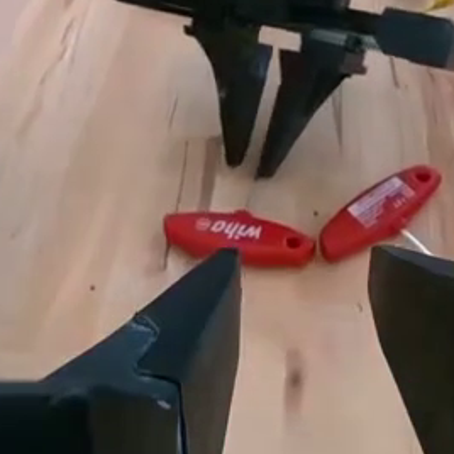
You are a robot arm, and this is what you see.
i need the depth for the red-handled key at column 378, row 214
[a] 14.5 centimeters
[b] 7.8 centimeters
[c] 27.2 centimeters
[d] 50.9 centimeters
c
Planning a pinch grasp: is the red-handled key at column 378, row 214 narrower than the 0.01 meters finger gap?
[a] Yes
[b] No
b
